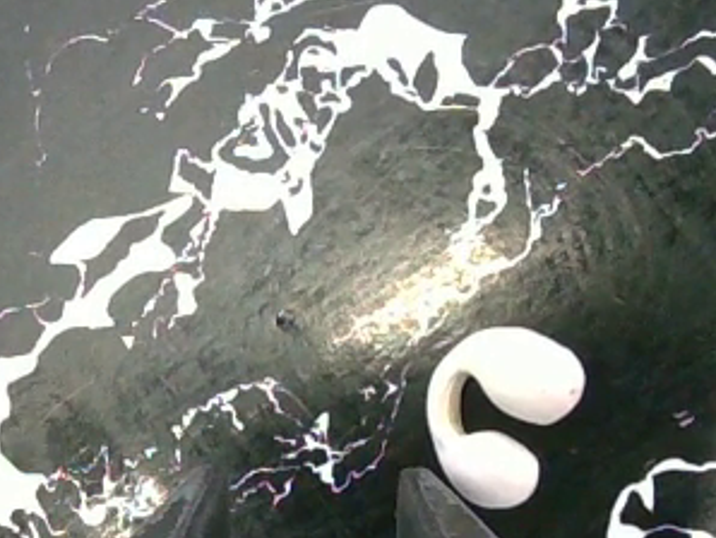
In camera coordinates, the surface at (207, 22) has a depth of 17.7cm.
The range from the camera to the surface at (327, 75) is 16.9cm.
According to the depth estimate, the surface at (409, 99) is 16.5cm from the camera.
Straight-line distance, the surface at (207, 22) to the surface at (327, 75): 2.6cm.
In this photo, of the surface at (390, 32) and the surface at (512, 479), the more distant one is the surface at (390, 32).
